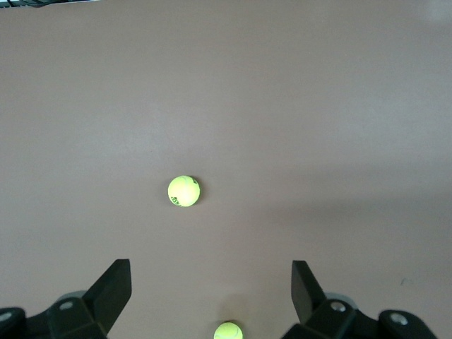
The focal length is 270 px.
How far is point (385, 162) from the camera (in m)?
0.613
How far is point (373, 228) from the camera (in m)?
0.626
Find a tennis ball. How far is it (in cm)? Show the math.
Position in the image: (184, 190)
Edge pixels: (168, 191), (199, 191)
Apparent span = 199 - 168 = 31 px
Physical span ≈ 6.6 cm
Distance from the camera = focal length * physical span / apparent span = 270 * 6.6 / 31 = 57.5 cm
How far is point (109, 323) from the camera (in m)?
0.124
